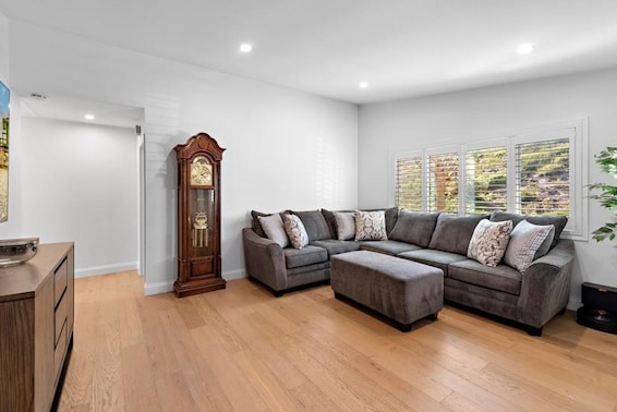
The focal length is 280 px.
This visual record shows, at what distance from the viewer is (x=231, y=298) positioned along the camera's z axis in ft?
10.6

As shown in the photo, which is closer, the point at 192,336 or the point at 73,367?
the point at 73,367

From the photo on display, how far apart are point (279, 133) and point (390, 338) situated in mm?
3084

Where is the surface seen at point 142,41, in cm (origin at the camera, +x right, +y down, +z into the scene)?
(-173, -171, 286)

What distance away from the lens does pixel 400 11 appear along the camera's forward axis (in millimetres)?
2313

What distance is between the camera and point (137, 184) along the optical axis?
164 inches

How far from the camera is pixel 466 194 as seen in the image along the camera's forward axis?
4012mm

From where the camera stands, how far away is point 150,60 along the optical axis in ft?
10.5

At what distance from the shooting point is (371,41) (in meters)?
2.82

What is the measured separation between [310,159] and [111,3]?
121 inches

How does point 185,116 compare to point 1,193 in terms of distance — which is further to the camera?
point 185,116

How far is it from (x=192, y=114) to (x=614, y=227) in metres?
4.48

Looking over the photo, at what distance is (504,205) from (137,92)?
180 inches

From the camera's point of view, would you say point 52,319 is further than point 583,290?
No

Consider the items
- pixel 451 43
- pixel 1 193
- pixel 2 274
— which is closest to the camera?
pixel 2 274

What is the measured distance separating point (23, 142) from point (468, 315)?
5.47 metres

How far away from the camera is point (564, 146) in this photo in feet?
10.7

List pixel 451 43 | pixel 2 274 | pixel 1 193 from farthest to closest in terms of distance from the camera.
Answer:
pixel 451 43, pixel 1 193, pixel 2 274

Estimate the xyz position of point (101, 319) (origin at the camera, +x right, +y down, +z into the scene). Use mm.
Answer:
(-1967, 1079, 2641)

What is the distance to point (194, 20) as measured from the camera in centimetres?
245

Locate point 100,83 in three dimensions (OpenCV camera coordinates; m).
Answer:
(-2.22, -1.31, 2.92)

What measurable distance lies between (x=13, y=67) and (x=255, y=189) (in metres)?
2.72

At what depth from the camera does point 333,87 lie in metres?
4.23
